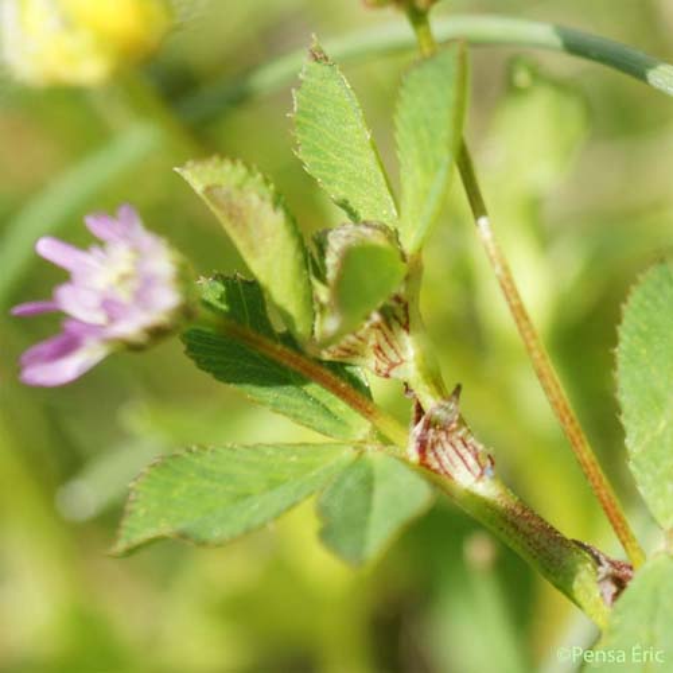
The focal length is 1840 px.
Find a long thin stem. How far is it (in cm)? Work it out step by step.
Pixel: (532, 335)
Endpoints: (407, 12), (637, 565)
Apparent span = sqrt((637 - 407)^2 + (565 - 12)^2) = 599 px
Real span: about 3.3 cm
Distance = focal length * real span / apparent span = 1840 * 3.3 / 599 = 10.1 cm
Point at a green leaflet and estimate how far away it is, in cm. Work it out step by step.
Pixel: (224, 490)
Endpoints: (124, 520), (353, 455)
Apparent span = sqrt((353 - 124)^2 + (520 - 455)^2) = 238 px
Real span: about 1.2 cm
Distance = focal length * real span / apparent span = 1840 * 1.2 / 238 = 9.3 cm
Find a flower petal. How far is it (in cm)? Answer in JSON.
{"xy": [61, 360], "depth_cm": 9.2}
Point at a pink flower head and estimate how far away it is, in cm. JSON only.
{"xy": [104, 298], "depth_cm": 9.2}
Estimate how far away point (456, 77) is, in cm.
8.9
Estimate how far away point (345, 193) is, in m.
0.104
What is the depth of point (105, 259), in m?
0.094
